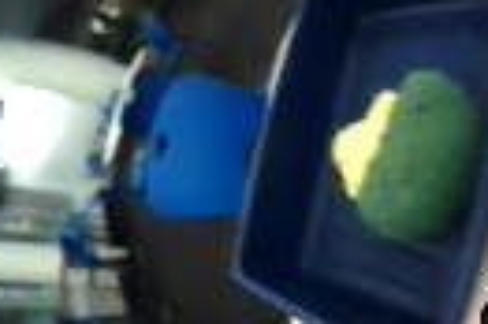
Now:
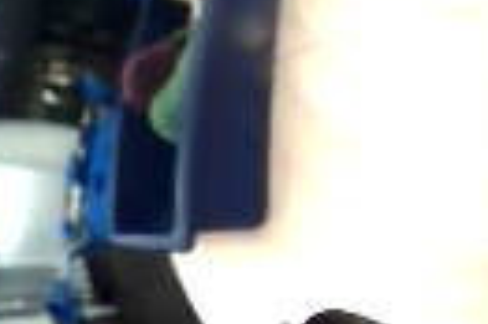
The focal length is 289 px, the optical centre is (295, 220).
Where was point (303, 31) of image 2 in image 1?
out of view
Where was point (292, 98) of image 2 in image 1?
out of view
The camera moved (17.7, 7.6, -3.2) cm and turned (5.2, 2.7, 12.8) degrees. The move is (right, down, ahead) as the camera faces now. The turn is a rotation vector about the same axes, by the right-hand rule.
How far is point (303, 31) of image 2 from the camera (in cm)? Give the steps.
In image 1: out of view, so can't triangulate
Depth by eye ~ 25.3 cm
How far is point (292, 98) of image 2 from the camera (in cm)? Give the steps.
In image 1: out of view, so can't triangulate
Depth by eye ~ 26.1 cm
